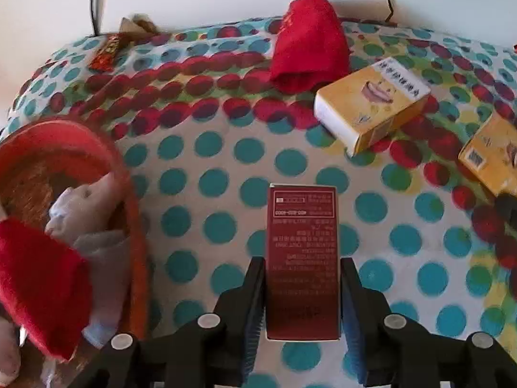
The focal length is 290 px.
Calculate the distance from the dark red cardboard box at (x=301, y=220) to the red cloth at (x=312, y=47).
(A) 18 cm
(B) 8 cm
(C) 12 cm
(A)
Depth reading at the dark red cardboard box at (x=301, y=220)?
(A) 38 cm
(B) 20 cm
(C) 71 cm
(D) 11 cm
(D)
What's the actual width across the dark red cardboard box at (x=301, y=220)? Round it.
3 cm
